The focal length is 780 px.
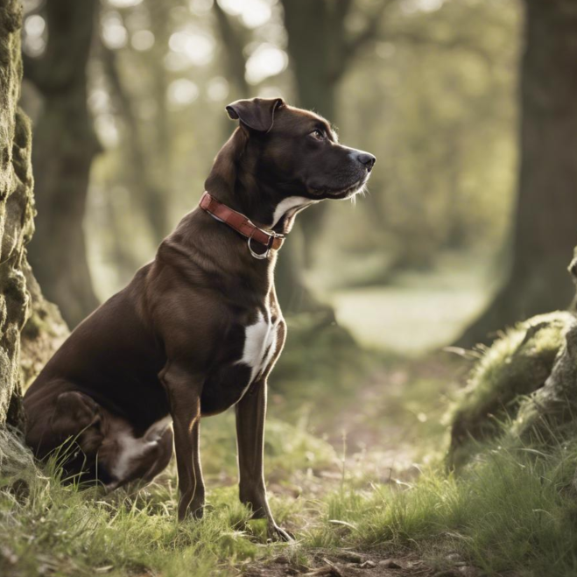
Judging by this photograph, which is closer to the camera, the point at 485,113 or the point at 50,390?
the point at 50,390

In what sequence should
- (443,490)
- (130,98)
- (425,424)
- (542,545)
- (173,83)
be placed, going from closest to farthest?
(542,545)
(443,490)
(425,424)
(130,98)
(173,83)

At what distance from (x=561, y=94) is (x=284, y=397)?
5.41 metres

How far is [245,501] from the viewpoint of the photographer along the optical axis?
179 inches

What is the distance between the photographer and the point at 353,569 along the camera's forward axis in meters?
3.78

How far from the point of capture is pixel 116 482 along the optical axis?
4.61 metres

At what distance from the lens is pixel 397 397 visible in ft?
29.4

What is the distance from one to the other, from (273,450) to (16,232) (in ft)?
9.43

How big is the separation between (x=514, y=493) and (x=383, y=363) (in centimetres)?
722

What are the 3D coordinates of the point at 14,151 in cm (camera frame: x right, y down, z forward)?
(-169, -84, 484)

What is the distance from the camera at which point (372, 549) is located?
4033 mm

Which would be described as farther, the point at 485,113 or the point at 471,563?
the point at 485,113

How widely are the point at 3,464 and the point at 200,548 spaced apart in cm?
103

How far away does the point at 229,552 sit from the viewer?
3.88 metres

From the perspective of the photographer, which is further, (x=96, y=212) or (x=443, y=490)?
(x=96, y=212)

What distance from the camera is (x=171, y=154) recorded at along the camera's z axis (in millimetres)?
24757

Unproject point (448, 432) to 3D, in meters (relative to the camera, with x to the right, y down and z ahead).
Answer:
(1.24, 1.11, 6.04)

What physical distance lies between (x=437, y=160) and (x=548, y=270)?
18.2 m

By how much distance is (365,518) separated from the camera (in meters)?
4.26

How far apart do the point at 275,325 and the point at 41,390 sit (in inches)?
55.6

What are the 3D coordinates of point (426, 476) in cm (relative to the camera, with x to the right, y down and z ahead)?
(84, 115, 475)

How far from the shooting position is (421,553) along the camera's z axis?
152 inches

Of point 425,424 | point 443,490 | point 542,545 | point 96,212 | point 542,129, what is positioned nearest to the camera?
point 542,545
